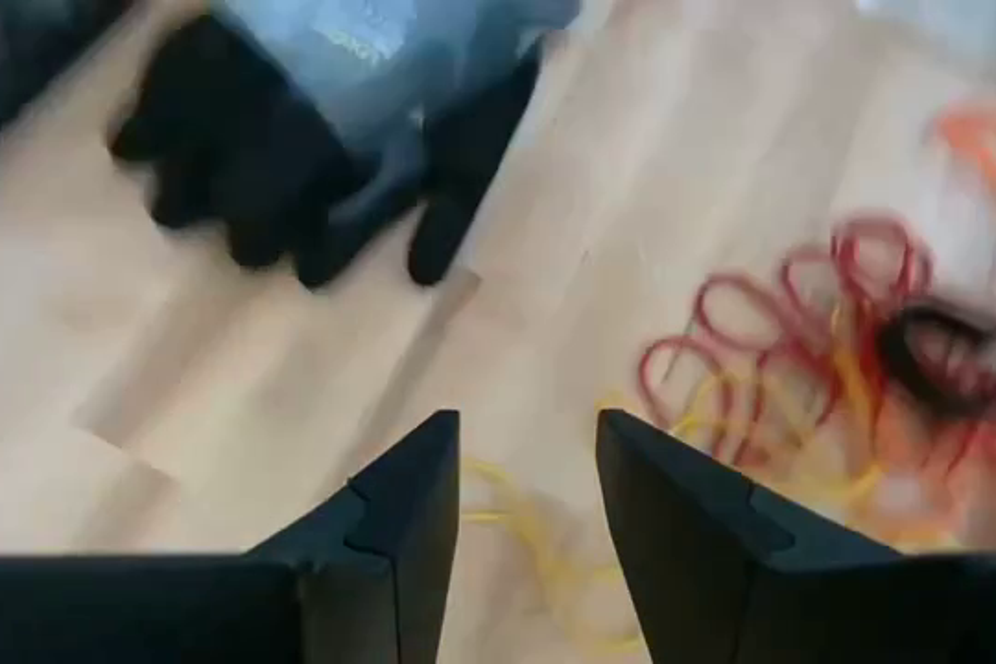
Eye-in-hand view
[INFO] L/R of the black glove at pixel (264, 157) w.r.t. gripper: Left
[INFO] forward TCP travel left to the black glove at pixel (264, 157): 12.7 cm
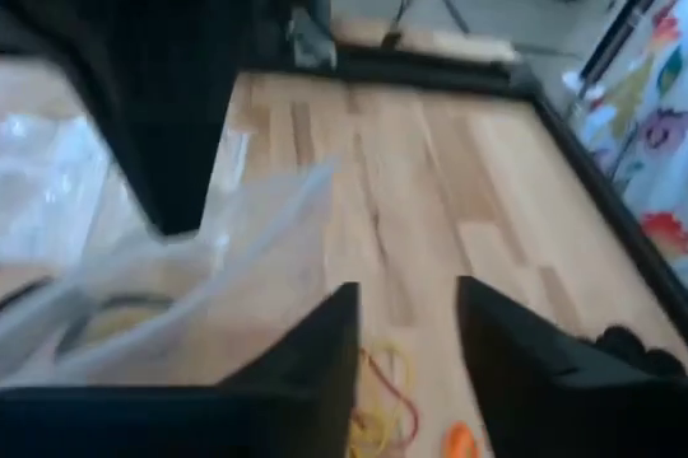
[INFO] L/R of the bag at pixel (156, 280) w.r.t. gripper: Left
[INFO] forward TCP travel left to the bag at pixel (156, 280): 16.6 cm
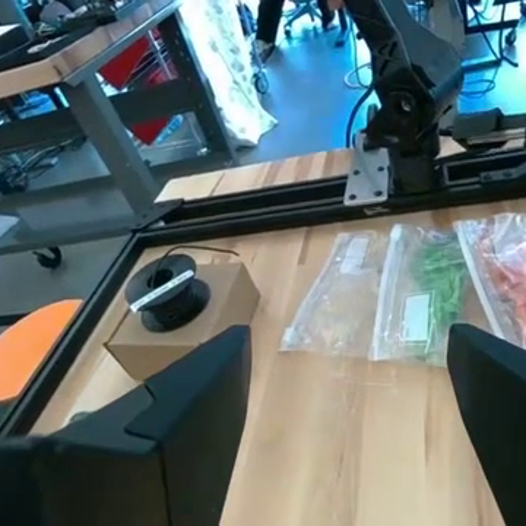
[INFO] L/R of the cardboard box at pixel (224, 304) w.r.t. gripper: Left
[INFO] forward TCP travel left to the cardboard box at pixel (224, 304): 28.9 cm
